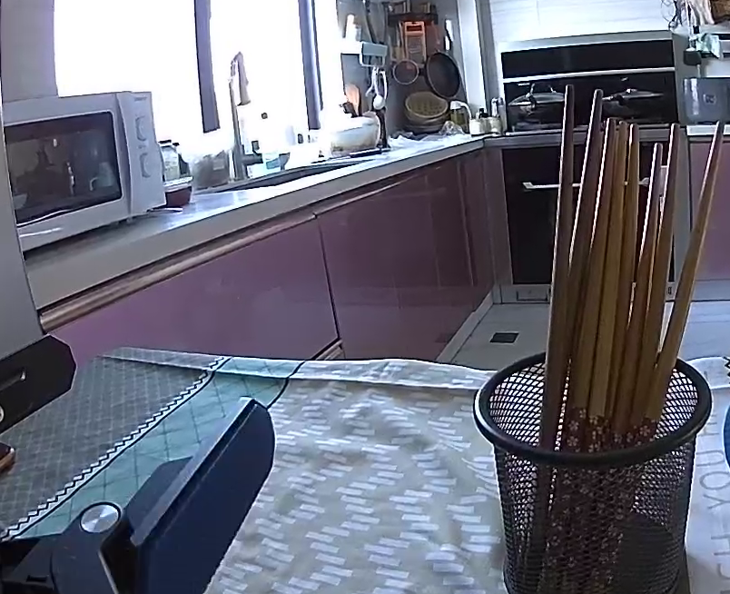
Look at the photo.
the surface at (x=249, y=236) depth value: 1.039 meters.
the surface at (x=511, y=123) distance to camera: 2.485 meters.
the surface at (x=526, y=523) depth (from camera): 0.188 meters.
